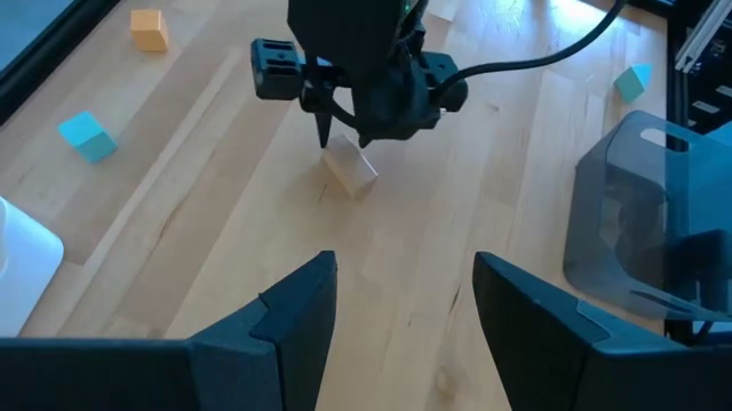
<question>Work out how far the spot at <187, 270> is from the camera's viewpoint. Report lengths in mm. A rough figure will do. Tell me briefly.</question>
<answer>The spot at <187, 270> is at a depth of 340 millimetres.</answer>
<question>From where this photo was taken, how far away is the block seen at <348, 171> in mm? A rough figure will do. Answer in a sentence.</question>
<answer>The block seen at <348, 171> is at a depth of 385 millimetres.</answer>
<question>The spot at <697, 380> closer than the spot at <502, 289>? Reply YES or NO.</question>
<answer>YES</answer>
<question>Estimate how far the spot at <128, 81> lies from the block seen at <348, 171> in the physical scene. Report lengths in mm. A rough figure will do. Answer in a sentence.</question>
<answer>The block seen at <348, 171> and the spot at <128, 81> sit about 264 millimetres from each other.</answer>
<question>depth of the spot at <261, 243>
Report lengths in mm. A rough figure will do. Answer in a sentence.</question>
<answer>The spot at <261, 243> has a depth from the camera of 360 millimetres.</answer>
